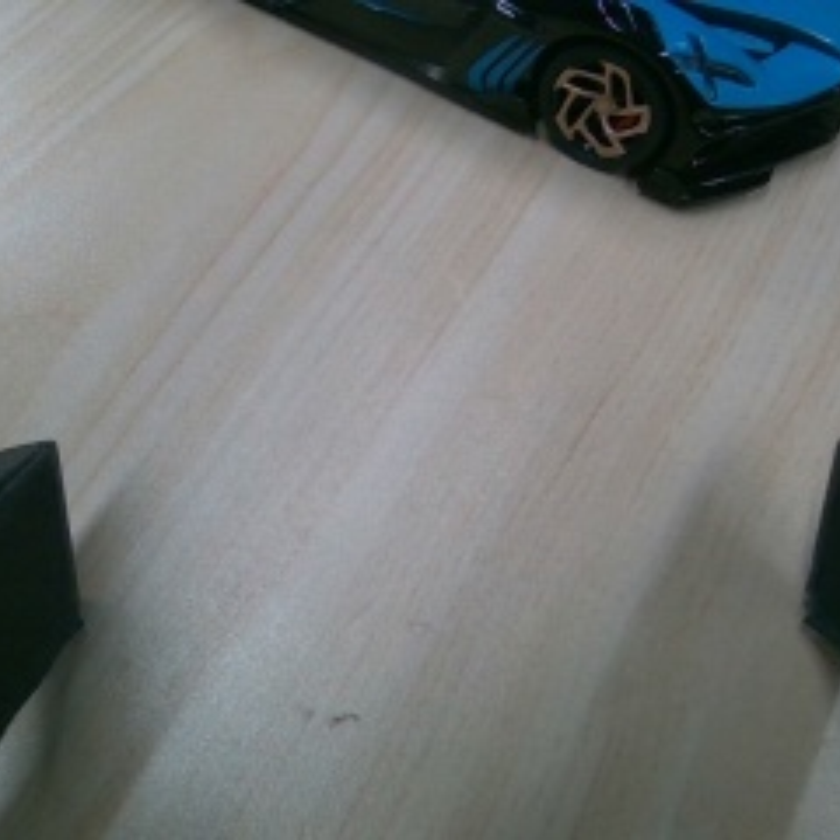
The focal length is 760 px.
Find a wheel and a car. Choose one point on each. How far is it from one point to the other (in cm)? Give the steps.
Wheel: pixel (603, 99), depth ~ 12.2 cm
Car: pixel (680, 92), depth ~ 11.4 cm
Offset in the image plane ~ 0.9 cm
Depth offset = 12.2 - 11.4 = 0.8 cm
Total distance = sqrt(offset in the image plane**2 + depth offset**2) = sqrt(0.9**2 + 0.8**2) = 1.2 cm
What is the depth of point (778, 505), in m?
0.105
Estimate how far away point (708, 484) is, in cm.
10.6
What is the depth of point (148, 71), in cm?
14.2
